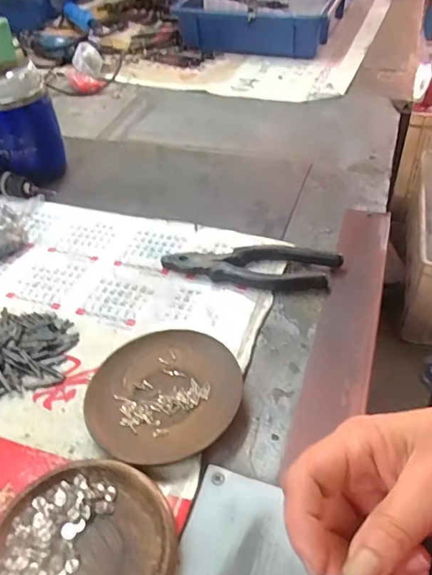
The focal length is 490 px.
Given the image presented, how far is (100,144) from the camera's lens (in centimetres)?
70.6

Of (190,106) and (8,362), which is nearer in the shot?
(8,362)

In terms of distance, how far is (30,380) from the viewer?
40.5cm

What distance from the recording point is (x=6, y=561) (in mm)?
293

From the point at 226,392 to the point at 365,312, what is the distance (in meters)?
0.148

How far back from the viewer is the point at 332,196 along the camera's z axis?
0.557 metres

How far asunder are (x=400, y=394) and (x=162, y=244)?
0.759 m

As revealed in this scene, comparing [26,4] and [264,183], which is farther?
[26,4]

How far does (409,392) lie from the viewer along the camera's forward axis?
41.74 inches

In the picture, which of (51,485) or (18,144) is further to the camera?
(18,144)

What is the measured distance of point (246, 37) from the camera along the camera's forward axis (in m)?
0.891

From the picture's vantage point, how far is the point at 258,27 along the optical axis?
2.828 ft

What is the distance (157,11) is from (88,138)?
23.62 inches

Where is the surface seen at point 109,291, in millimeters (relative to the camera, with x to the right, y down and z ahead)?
(-102, 4, 475)

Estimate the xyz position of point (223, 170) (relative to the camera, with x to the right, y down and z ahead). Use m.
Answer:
(0.010, -0.148, 0.618)

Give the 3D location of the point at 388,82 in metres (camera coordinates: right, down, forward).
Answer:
(0.288, -0.342, 0.809)

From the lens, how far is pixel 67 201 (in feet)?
1.951

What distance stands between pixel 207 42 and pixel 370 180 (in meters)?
0.533

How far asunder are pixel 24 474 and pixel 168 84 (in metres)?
0.690

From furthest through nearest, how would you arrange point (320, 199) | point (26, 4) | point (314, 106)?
point (26, 4) > point (314, 106) > point (320, 199)

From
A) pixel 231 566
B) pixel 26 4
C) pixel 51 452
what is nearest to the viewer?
pixel 231 566

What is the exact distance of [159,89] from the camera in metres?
0.813

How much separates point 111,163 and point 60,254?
18.5cm
